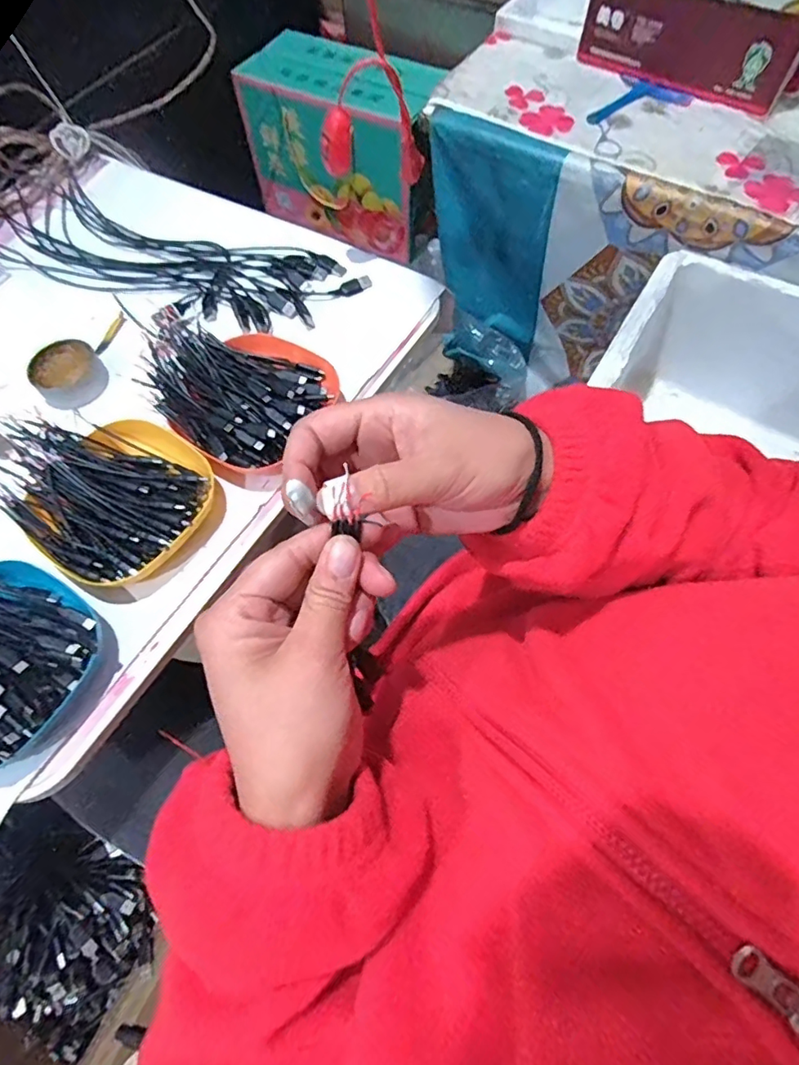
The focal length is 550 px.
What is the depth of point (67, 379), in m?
0.522
